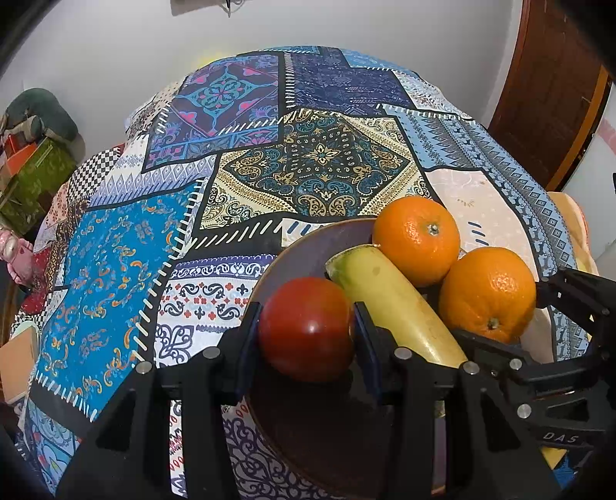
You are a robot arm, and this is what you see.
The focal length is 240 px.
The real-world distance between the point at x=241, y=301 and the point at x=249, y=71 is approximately 37.6 cm.
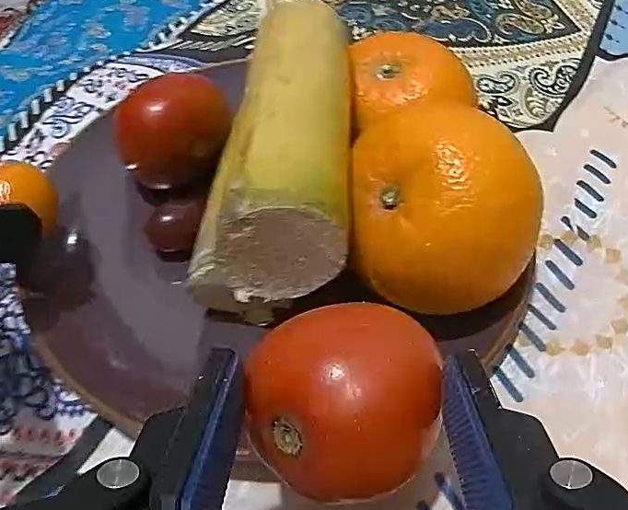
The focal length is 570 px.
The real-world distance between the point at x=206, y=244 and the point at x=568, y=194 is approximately 14.0 cm.
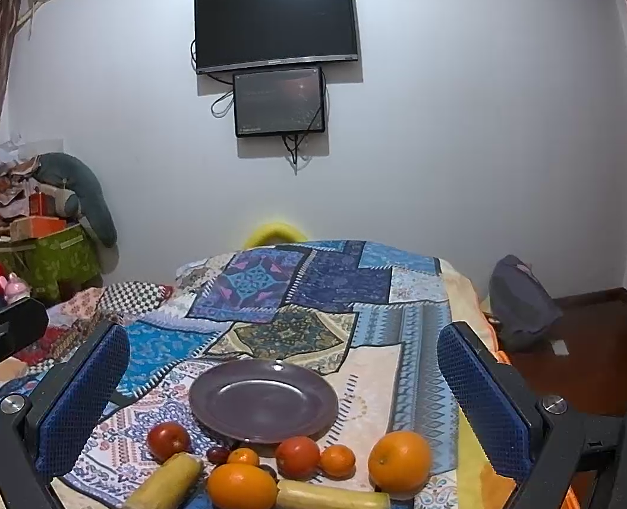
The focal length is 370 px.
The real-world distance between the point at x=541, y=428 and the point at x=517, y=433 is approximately 0.6 cm.
